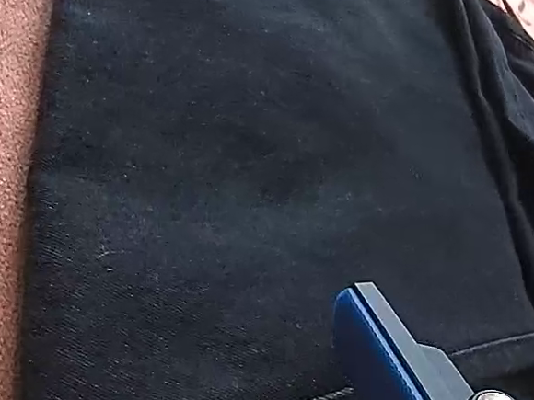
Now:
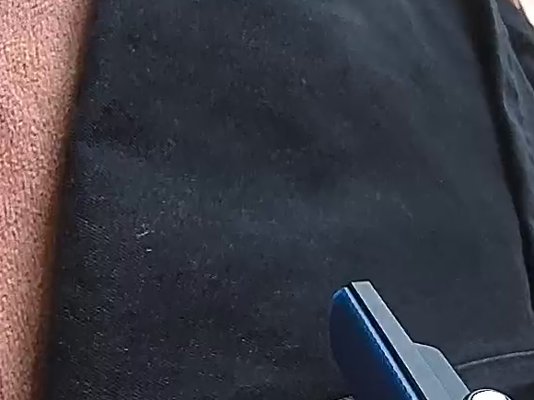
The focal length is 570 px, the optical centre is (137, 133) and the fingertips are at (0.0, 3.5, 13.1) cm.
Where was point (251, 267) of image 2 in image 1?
[213, 277]
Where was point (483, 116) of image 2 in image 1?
[459, 104]
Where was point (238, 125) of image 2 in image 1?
[198, 142]
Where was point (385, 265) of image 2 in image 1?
[358, 263]
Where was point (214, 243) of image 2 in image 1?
[175, 257]
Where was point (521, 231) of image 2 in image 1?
[508, 216]
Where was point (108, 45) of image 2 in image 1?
[63, 78]
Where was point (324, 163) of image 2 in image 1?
[289, 169]
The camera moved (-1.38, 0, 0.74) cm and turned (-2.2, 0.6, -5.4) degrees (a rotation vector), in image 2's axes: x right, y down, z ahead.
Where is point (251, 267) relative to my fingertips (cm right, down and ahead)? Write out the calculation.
In image 1: (213, 277)
Lens distortion: small
Without the rotation = (213, 277) rotated by (2.2, -0.6, 5.4) degrees = (194, 260)
Disparity in x = 194 - 251 = -57 px
Pixels from centre = 194 - 137 = 57 px
Depth = (focal length * move right - pixels from centre * move ahead) / disparity = (570 * (-1.38) - 57 * 0.74) / (-57) = (-786.6 - 42.18) / (-57) = -828.78 / (-57) = 14.5 cm
Right of the camera = (x - centre x) * depth / focal length = (251 - 137) * 14.5 / 570 = 2.9 cm
Down from the camera = (y - centre y) * depth / focal length = (267 - 133) * 14.5 / 570 = 3.4 cm
Offset = (right, down, depth) - fingertips = (2.9, 3.4, 14.5) - (0.0, 3.5, 13.1) = (2.9, -0.1, 1.4) cm
Between the fingers? maybe
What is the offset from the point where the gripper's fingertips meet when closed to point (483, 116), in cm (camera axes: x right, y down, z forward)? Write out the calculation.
In image 1: (459, 104)
Lens distortion: too large to triangulate
Estimated depth ~ 25.9 cm
Right of the camera ~ 18.2 cm
Down from the camera ~ -0.9 cm
Offset = (right, down, depth) - fingertips = (18.2, -0.9, 25.9) - (0.0, 3.5, 13.1) = (18.2, -4.4, 12.8) cm
Between the fingers? no
